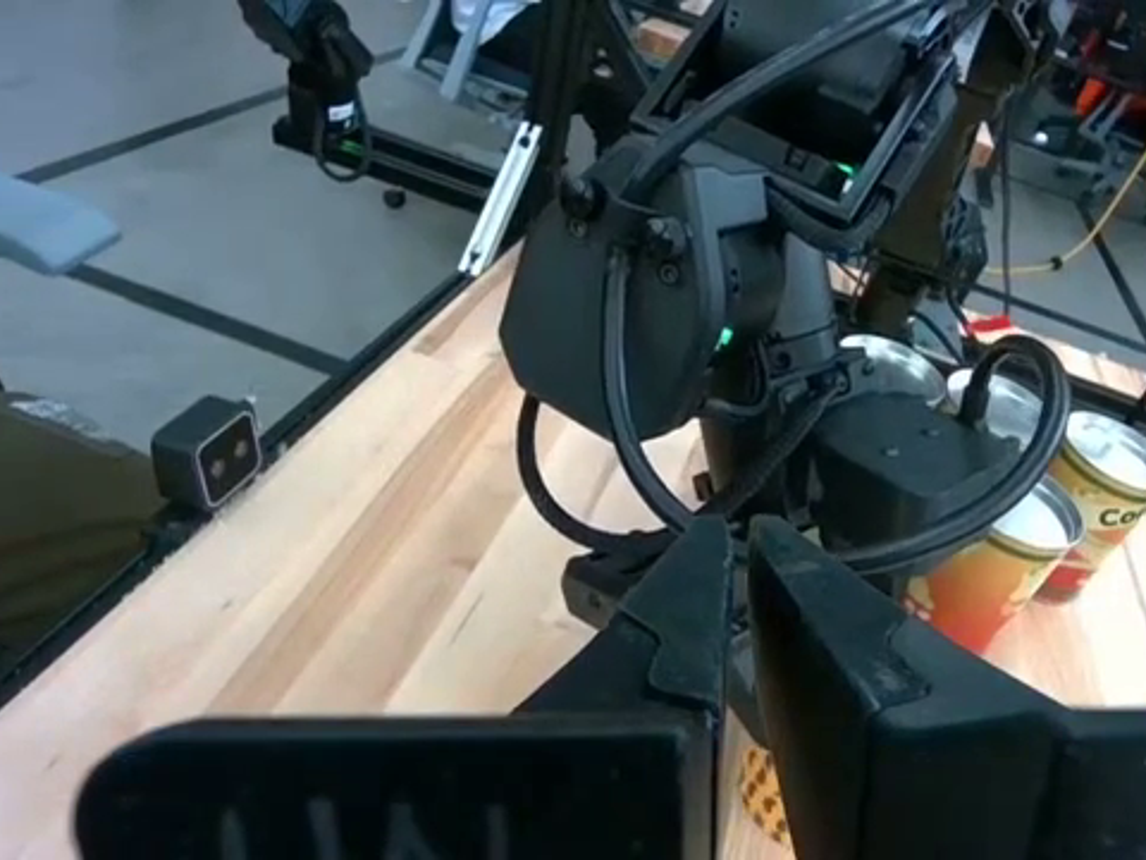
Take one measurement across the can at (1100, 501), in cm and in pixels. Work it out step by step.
True size ≈ 11.4 cm
Edge pixels: (1058, 601), (1131, 428)
Size in pixels = √((1131 - 1058)² + (601 - 428)²) = 188 px
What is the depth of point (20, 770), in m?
0.308
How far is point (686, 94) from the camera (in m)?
0.245
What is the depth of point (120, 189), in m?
2.246
